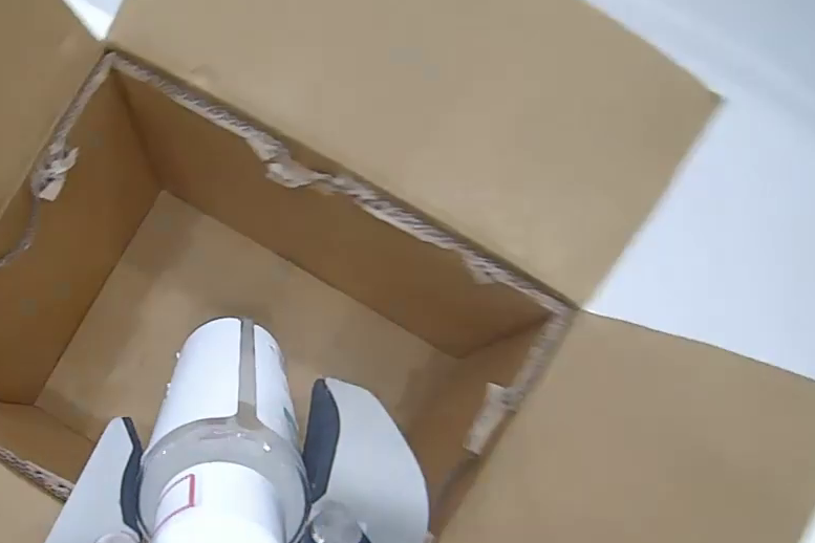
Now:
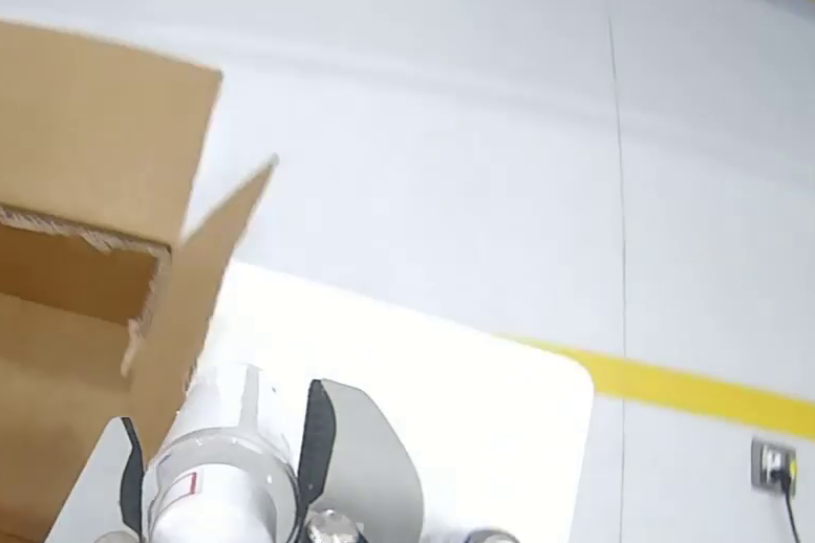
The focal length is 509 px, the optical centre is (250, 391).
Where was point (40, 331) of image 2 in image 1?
[294, 304]
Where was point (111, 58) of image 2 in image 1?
[586, 31]
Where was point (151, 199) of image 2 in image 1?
[573, 244]
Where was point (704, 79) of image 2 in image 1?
out of view
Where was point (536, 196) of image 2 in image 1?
[771, 228]
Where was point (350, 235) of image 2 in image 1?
hidden
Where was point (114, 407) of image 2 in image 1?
hidden
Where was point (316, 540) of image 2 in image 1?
on the gripper
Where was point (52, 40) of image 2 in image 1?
out of view
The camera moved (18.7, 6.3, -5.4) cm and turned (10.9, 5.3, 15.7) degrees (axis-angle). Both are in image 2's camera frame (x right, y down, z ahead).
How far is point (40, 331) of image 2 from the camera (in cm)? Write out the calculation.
Same point in image 1: (294, 304)
Lens distortion: small
Without the rotation = (294, 304) rotated by (-10.9, -5.3, -15.7) degrees = (235, 399)
Disparity in x = 235 - 40 = 195 px
Pixels from centre = 235 - 250 = -15 px
Depth = (focal length · move right - pixels from centre · move ahead) / disparity = (509 · 18.7 - (-15) · (-5.4)) / 195 = (9518.3 - 81) / 195 = 9437.3 / 195 = 48.4 cm
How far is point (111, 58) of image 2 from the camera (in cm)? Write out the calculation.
Same point in image 1: (586, 31)
Lens distortion: too large to triangulate
Depth ≈ 33.2 cm
